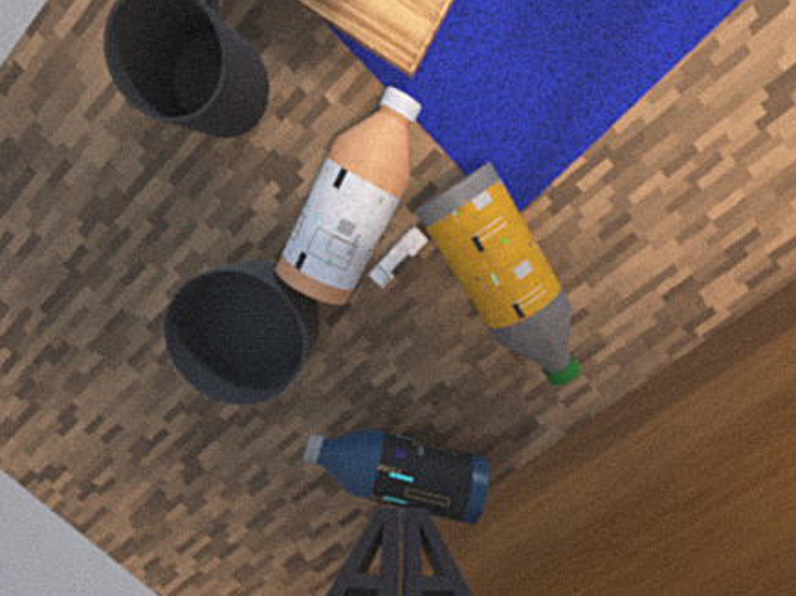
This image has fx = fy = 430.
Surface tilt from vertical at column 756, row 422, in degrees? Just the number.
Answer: 0
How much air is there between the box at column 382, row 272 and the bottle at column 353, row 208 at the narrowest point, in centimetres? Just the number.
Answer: 1.0
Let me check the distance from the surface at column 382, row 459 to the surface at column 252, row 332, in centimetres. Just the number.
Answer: 17.6
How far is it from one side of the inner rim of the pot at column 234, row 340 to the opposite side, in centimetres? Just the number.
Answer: 11.9
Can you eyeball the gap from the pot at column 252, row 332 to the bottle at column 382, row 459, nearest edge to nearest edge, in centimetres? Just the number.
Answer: 6.0
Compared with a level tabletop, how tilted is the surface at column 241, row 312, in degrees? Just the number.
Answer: 0
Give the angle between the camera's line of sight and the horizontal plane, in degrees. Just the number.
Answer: 77
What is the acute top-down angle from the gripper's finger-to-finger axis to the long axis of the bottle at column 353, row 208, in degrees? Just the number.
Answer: 62
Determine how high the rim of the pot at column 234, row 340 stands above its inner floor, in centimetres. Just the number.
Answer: 5.8
